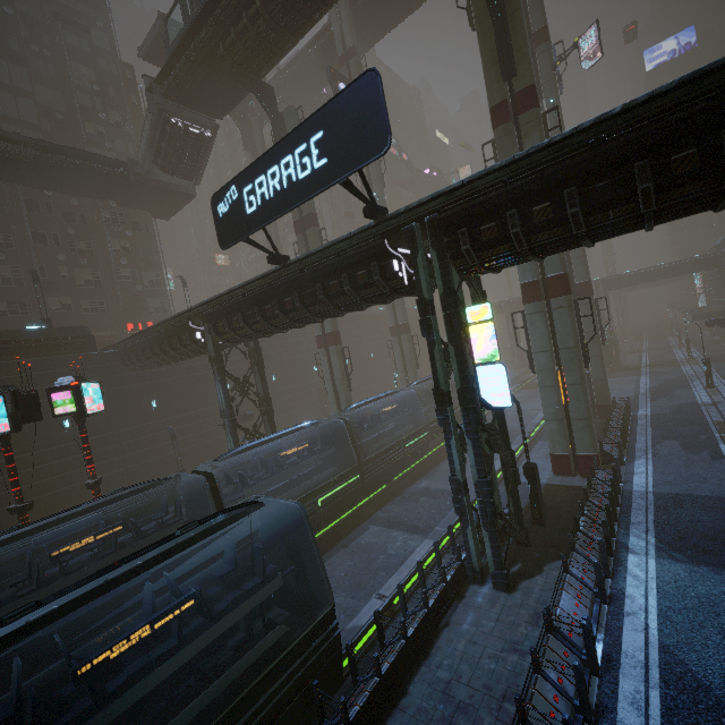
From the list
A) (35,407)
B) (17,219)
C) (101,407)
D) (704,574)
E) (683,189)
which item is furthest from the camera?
(17,219)

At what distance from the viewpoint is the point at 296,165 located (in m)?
10.5

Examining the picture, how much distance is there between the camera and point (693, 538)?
12.3 metres

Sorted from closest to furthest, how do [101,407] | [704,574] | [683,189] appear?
[683,189] → [704,574] → [101,407]

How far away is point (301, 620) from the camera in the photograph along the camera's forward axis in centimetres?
991

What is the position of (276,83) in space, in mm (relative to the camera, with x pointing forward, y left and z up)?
(42969, 10138, 33099)

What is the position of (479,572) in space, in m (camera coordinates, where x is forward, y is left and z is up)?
(11.93, -3.86, -6.92)

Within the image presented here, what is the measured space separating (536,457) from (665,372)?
27592 mm

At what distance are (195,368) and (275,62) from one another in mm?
23738

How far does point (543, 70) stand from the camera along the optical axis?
2573 cm

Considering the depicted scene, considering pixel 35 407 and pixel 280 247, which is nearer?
pixel 35 407

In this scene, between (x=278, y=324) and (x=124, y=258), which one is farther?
(x=124, y=258)

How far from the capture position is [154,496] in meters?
28.5

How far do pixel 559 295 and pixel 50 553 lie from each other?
855 inches

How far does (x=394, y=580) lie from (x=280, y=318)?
11.5 meters

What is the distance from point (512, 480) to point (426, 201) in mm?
10021

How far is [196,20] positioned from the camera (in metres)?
22.1

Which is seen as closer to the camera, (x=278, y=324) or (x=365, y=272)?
(x=365, y=272)

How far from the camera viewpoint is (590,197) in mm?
8352

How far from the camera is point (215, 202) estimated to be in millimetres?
13156

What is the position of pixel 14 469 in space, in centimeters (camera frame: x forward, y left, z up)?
(1398, 1344, -413)

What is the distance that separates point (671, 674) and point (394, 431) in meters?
19.9

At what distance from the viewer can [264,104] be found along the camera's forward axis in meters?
26.5
